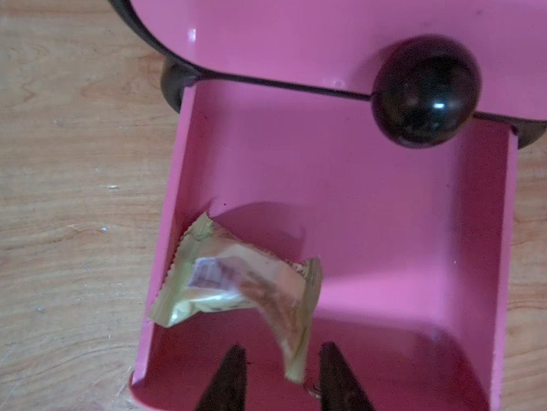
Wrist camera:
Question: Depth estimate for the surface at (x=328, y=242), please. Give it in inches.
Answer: About 6.1 in

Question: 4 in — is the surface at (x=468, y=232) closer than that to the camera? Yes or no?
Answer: No

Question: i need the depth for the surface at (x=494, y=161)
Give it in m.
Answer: About 0.139 m

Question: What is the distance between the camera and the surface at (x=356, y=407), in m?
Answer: About 0.065 m

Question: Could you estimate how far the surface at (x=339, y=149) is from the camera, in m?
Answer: About 0.161 m

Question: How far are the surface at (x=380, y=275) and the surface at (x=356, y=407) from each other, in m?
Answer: About 0.102 m

